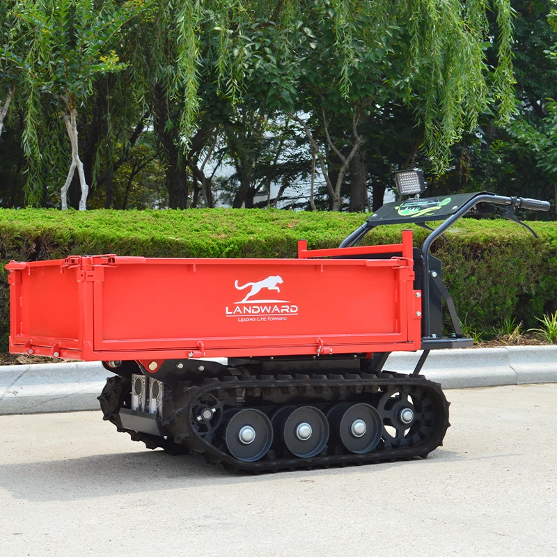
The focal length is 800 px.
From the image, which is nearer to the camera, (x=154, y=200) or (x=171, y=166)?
(x=171, y=166)

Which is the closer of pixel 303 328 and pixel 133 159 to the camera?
pixel 303 328

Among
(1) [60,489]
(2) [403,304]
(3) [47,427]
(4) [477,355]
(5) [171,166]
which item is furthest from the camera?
(5) [171,166]

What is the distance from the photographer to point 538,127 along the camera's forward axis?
18828mm

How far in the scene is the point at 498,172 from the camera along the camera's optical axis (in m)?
19.3

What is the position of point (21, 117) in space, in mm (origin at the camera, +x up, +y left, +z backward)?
(3401, 5428, -16844)

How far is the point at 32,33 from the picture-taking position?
12117 millimetres

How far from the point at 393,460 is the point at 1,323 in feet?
16.5

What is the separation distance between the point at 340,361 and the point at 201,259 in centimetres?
167

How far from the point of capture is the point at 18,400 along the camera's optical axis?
339 inches

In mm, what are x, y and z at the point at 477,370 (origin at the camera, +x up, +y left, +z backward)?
(-1232, -2665, -10664)

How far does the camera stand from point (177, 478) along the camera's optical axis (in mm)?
5883

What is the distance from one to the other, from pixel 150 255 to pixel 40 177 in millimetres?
4948

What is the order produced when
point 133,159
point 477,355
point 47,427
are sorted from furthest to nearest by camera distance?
point 133,159 → point 477,355 → point 47,427

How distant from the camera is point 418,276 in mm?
6770

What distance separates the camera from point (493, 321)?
39.7 feet

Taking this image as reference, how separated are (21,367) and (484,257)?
21.7 feet

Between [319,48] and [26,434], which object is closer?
[26,434]

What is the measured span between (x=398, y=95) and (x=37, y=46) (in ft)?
20.8

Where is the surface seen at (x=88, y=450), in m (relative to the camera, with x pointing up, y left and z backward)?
(-1.51, 1.66, -6.98)

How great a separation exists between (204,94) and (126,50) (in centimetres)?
161

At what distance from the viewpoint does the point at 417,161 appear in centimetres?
1961

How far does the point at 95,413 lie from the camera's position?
8875 mm
